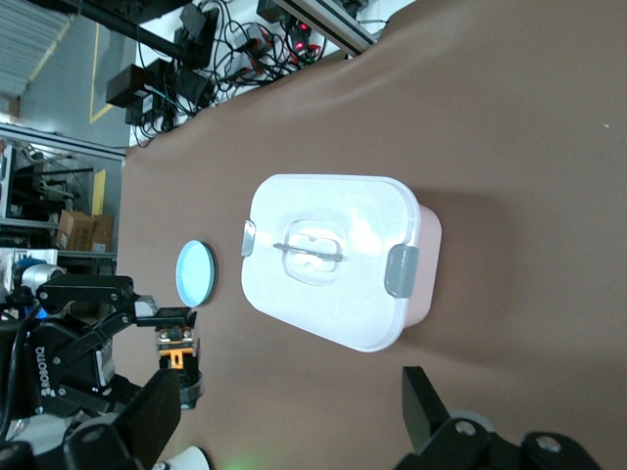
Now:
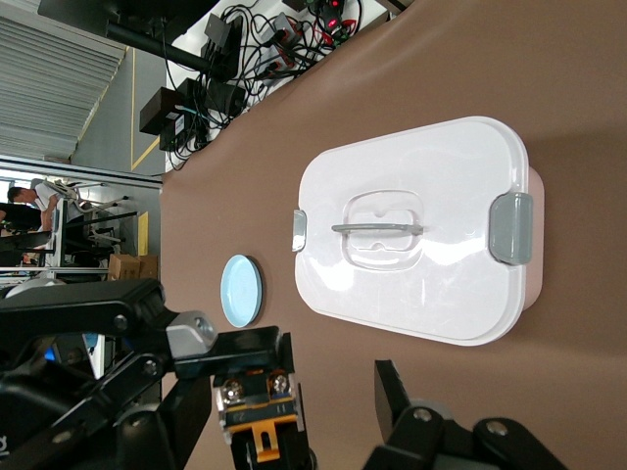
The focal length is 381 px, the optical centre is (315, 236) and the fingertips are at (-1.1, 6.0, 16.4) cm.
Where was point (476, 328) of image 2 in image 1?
[369, 340]
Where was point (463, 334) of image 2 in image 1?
[360, 343]
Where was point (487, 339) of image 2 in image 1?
[375, 348]
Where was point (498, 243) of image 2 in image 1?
[390, 280]
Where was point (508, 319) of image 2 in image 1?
[391, 336]
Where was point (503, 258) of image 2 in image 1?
[392, 292]
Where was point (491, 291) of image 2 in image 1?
[381, 314]
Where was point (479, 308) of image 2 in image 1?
[372, 326]
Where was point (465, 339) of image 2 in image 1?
[362, 346]
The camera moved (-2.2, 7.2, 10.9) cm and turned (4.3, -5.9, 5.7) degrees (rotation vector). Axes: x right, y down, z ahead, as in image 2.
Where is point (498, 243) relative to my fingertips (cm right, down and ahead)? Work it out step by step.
In image 1: (390, 280)
Lens distortion: small
Corrected for the turn = (390, 280) rotated by (-4.3, 5.9, -5.7) degrees = (438, 301)
Shift in x = 438 - 498 = -60 px
Pixels from centre = 438 - 315 = 123 px
Depth = (focal length · move right - pixels from centre · move ahead) / shift = (381 · (-2.2) - 123 · 10.9) / (-60) = (-838.2 - 1340.7) / (-60) = -2178.9 / (-60) = 36.3 cm
Right of the camera = (x - centre x) · depth / focal length = (498 - 315) · 36.3 / 381 = 17.4 cm
Down from the camera = (y - centre y) · depth / focal length = (243 - 236) · 36.3 / 381 = 0.7 cm
Offset = (right, down, depth) - fingertips = (17.4, 0.7, 36.3) - (-1.1, 6.0, 16.4) = (18.5, -5.3, 19.9) cm
Between the fingers? no
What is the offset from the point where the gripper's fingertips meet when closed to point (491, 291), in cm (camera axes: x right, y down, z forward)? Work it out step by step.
In image 1: (381, 314)
Lens distortion: small
Corrected for the turn = (381, 314) rotated by (-4.3, 5.9, -5.7) degrees = (433, 337)
Shift in x = 433 - 491 = -58 px
Pixels from centre = 433 - 315 = 118 px
Depth = (focal length · move right - pixels from centre · move ahead) / shift = (381 · (-2.2) - 118 · 10.9) / (-58) = (-838.2 - 1286.2) / (-58) = -2124.4 / (-58) = 36.6 cm
Right of the camera = (x - centre x) · depth / focal length = (491 - 315) · 36.6 / 381 = 16.9 cm
Down from the camera = (y - centre y) · depth / focal length = (291 - 236) · 36.6 / 381 = 5.3 cm
Offset = (right, down, depth) - fingertips = (16.9, 5.3, 36.6) - (-1.1, 6.0, 16.4) = (18.0, -0.7, 20.2) cm
Between the fingers? no
